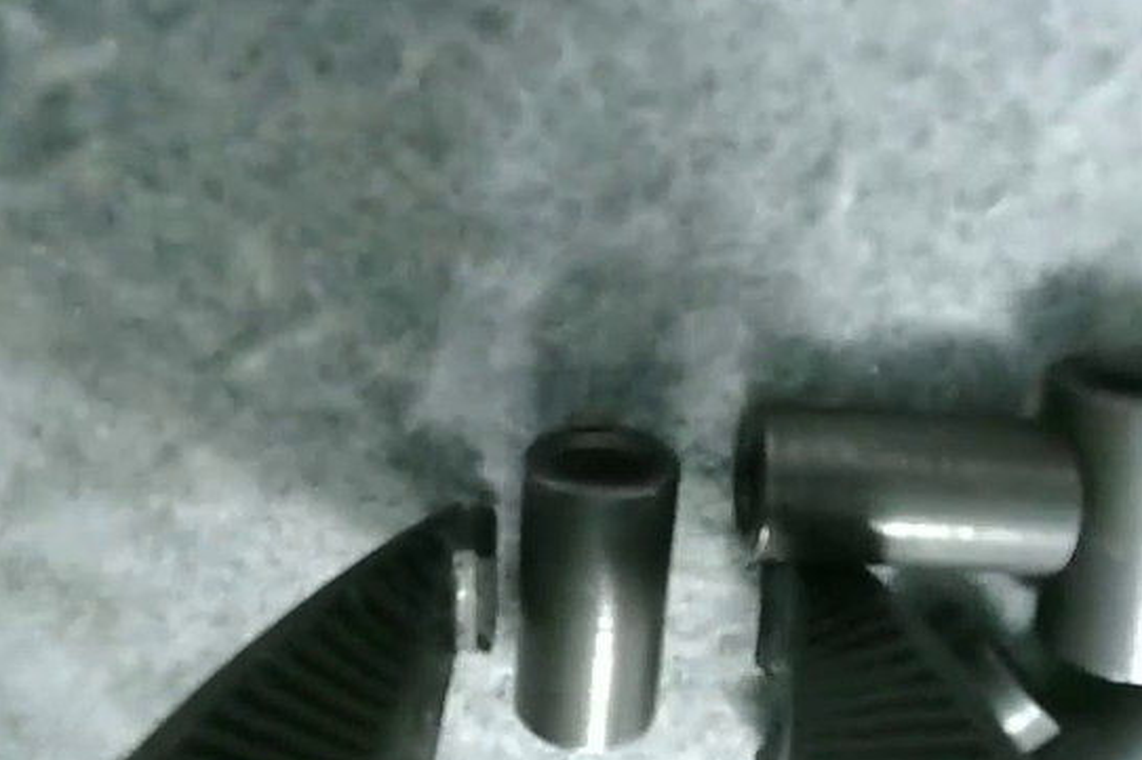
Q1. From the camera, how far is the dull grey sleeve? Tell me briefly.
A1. Roughly 11.0 centimeters.

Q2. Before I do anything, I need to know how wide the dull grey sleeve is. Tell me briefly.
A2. 1.8 centimeters or so.

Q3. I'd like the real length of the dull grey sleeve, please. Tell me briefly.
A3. Estimated 4.0 centimeters.

